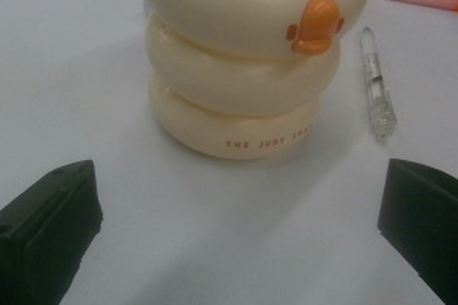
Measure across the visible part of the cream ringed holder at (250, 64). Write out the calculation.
Real span ≈ 9.2 cm
Edges: (151, 67), (336, 67)
Apparent span = 336 - 151 = 185 px
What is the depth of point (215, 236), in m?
0.16
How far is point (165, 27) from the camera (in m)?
0.15
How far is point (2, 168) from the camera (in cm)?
17.5
